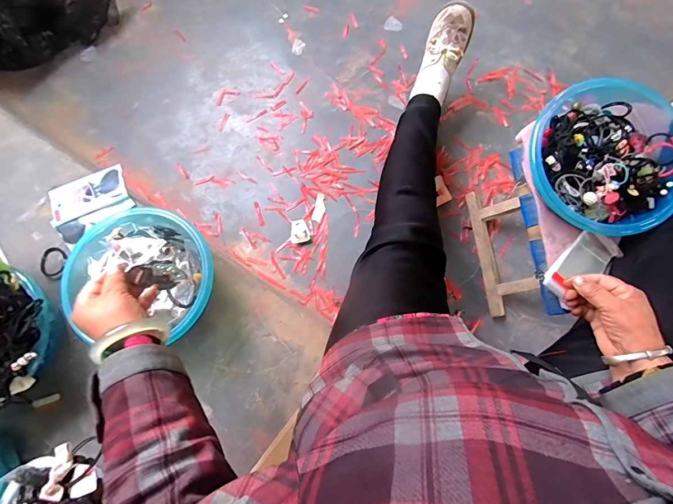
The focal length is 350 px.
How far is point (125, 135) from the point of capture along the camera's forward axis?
0.93m

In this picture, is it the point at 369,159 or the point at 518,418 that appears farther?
the point at 369,159

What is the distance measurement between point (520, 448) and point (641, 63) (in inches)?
47.36

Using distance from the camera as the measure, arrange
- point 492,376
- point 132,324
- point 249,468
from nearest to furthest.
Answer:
point 492,376 < point 132,324 < point 249,468

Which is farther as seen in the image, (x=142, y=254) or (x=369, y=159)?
(x=369, y=159)

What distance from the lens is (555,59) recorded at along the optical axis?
0.90 metres

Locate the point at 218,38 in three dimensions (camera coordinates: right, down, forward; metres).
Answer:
(-0.317, -0.579, 0.984)

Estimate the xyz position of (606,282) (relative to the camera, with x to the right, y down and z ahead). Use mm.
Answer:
(333, 37, 403)

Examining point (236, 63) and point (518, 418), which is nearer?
point (518, 418)

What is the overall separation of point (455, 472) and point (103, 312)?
0.37 m

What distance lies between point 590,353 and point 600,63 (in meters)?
0.90

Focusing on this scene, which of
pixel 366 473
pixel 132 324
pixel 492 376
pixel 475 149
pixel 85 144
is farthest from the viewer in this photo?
pixel 85 144

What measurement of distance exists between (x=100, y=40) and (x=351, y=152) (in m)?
0.75

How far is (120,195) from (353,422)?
612 millimetres

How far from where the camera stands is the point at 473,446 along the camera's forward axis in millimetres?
216

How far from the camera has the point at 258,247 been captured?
2.740 feet

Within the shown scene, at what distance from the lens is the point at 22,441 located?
572mm

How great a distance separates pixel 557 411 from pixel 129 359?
387 millimetres

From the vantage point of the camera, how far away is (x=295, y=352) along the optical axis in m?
0.59

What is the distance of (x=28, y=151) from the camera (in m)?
0.72

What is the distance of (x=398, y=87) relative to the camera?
0.90 meters

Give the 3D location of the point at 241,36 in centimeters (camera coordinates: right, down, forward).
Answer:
(-25.6, -59.3, 98.8)

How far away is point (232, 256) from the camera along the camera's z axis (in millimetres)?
834
